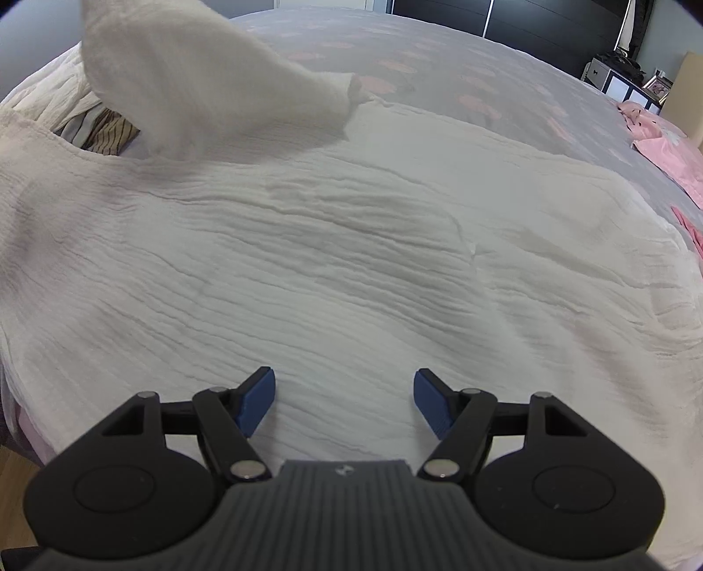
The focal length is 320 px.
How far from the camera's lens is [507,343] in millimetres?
191

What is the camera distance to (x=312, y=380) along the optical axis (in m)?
0.178

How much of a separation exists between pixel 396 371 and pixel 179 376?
12.5cm

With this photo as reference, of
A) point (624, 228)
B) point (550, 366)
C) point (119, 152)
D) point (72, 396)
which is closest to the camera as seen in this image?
point (72, 396)

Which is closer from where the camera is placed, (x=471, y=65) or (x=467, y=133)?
(x=467, y=133)

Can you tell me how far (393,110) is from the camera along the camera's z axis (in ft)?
1.230

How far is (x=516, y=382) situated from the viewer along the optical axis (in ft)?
0.593

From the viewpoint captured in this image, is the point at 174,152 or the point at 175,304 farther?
the point at 174,152

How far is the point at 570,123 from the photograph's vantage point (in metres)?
0.496

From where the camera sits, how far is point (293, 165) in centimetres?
28.3

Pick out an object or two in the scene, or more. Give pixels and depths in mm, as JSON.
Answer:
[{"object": "striped brown garment", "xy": [106, 132], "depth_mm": 299}, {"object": "bed", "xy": [440, 57], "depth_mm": 616}]

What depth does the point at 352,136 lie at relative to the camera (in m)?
0.325

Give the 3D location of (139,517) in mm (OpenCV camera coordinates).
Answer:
(-35, 37, 38)

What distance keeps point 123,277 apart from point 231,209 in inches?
3.91

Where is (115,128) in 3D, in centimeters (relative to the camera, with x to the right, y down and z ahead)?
(-29.2, -21.2, 30.2)

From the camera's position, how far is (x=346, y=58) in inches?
20.39

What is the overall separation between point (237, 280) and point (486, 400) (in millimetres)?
172

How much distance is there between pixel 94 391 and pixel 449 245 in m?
0.236
